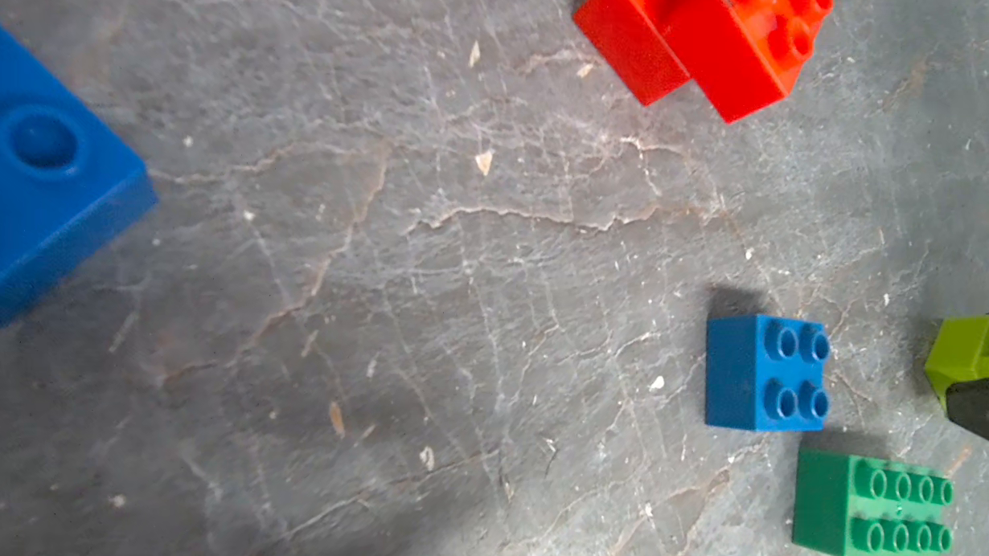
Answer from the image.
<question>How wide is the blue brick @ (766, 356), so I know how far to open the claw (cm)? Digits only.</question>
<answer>3.7</answer>
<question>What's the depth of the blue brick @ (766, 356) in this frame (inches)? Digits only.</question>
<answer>6.2</answer>
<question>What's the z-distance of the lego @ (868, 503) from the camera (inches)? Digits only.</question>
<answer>7.2</answer>
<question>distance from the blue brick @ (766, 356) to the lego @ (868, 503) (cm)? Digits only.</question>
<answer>6.9</answer>
